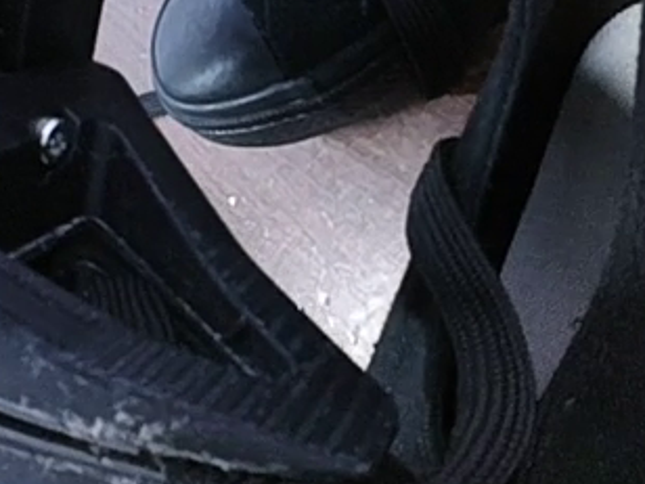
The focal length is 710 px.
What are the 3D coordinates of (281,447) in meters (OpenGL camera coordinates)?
(-0.005, -0.023, -0.077)

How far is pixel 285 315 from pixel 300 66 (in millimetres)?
89

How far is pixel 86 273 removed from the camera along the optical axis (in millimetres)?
106

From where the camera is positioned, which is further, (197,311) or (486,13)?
(486,13)

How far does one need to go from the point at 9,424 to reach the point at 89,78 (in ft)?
0.193

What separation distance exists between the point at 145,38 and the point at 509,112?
23.3 centimetres

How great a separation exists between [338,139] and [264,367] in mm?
126

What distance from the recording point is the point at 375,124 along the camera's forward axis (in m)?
0.198

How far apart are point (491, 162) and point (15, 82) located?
7.4cm

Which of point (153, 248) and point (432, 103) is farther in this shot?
point (432, 103)

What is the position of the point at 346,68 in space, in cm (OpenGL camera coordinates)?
(0.6, 4.1, -16.5)

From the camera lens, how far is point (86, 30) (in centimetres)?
11.4

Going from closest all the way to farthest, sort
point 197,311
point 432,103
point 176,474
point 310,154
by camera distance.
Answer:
point 176,474, point 197,311, point 432,103, point 310,154

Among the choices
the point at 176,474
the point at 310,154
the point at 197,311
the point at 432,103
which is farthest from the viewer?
the point at 310,154

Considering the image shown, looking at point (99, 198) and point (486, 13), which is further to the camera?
point (486, 13)

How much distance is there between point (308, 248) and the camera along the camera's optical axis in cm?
21.5

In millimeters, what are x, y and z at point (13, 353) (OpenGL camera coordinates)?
(-33, -12, -71)

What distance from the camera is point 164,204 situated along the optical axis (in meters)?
0.101

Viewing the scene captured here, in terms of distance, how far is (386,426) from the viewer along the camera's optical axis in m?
0.087

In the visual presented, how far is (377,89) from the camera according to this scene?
6.75 inches

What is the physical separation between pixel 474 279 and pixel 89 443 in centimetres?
5.7

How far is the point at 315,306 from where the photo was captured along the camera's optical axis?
0.695 feet

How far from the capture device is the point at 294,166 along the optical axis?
22.1cm
